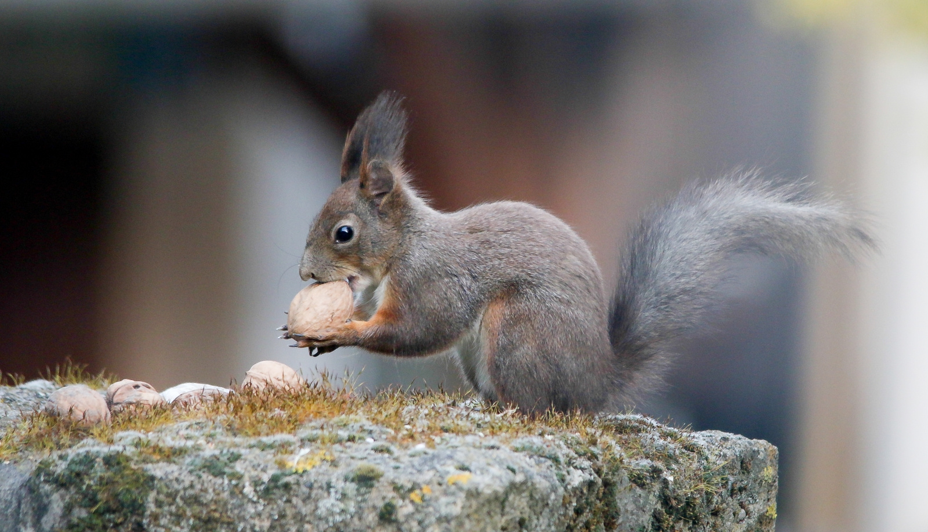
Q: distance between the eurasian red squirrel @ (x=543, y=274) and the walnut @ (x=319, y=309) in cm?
roughly 11.9 cm
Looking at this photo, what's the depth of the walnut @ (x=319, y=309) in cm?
I'd say 56.7 cm.
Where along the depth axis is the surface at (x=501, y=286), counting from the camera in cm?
It's roughly 57.9 cm from the lens.
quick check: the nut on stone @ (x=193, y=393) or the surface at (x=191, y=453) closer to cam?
The surface at (x=191, y=453) is in front.
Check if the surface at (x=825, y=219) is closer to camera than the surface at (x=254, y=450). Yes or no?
No.
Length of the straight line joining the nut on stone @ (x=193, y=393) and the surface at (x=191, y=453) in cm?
The distance is about 11.7 cm.
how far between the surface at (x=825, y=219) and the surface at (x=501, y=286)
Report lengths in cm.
Roughly 18.7 cm in a straight line.
